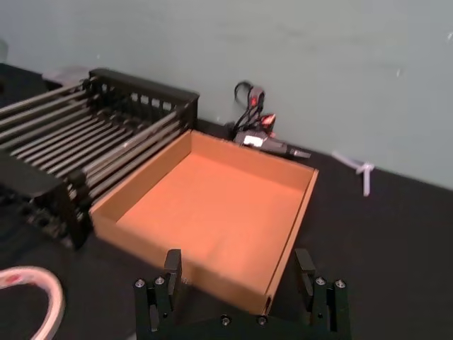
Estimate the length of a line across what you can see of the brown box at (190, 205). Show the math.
Actual span ≈ 20.0 cm
Edge pixels: (124, 180), (292, 244)
Span in pixels = √((292 - 124)² + (244 - 180)²) = 180 px
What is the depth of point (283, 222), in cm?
34.6
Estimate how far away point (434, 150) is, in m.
0.402
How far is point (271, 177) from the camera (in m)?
0.404
